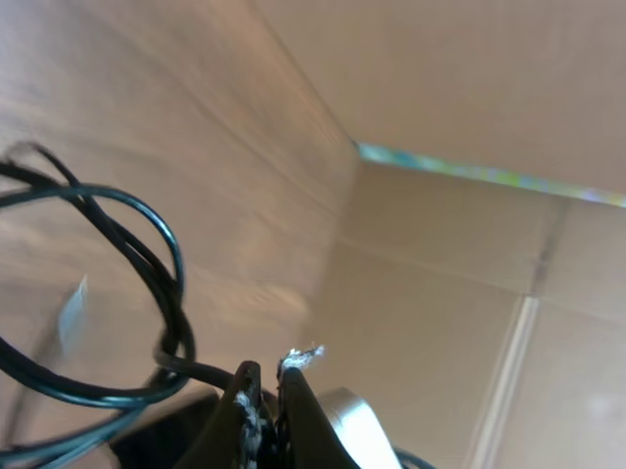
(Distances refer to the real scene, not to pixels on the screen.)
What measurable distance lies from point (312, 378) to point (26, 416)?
68.3cm

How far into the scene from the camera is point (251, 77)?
62.3cm

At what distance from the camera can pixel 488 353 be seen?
2.965 feet

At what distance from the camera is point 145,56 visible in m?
0.449

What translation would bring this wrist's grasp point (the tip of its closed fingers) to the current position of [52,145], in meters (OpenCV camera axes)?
(-0.239, -0.119, 0.288)

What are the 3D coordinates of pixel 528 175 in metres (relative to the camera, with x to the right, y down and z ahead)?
(0.434, -0.120, 0.892)

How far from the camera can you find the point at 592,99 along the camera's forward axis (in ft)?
1.919

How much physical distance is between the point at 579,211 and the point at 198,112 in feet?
2.600

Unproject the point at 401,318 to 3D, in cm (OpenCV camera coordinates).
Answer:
(19.8, 19.2, 98.2)

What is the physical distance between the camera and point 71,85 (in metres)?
0.384

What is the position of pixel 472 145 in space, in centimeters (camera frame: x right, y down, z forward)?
(30.4, -17.1, 83.8)

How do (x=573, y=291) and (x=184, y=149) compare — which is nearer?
(x=184, y=149)

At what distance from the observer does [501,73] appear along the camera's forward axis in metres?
0.586

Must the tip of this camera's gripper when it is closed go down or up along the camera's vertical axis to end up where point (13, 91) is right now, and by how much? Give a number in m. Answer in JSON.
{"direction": "up", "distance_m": 0.157}

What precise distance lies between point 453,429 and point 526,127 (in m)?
0.604

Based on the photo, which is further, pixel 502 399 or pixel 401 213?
pixel 401 213

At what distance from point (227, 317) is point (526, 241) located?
2.115 feet

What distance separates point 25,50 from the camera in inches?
13.45

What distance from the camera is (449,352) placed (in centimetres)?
93.0

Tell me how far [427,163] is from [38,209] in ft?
2.764

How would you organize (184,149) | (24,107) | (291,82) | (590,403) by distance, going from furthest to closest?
1. (590,403)
2. (291,82)
3. (184,149)
4. (24,107)

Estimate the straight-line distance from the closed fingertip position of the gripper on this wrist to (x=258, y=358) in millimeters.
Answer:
817

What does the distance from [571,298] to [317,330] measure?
53.9 cm

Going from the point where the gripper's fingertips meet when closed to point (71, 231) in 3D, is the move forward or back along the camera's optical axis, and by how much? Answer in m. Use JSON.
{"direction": "forward", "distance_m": 0.327}

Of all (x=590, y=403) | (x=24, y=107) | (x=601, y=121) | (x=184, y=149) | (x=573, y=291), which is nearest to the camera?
(x=24, y=107)

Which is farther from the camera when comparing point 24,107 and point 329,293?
point 329,293

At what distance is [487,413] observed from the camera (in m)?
0.876
